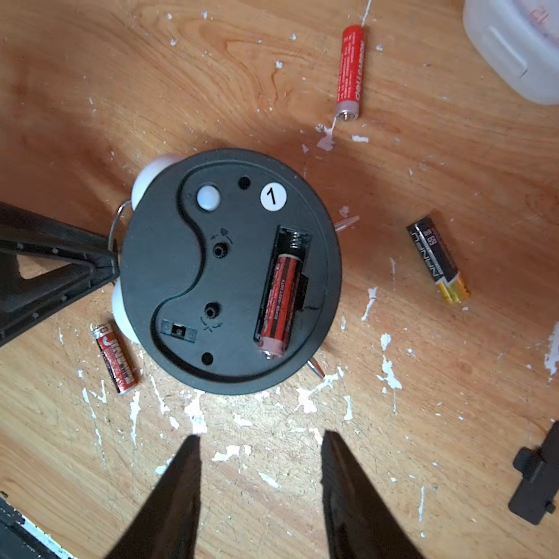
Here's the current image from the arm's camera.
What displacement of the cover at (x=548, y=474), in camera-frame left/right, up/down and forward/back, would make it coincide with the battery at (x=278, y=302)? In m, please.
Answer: Left by 0.155 m, up by 0.094 m, back by 0.027 m.
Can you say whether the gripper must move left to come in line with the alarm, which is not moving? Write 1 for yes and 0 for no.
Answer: 1
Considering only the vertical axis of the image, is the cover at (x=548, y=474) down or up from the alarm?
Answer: Down.
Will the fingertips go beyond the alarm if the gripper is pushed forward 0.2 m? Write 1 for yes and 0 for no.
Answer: 1
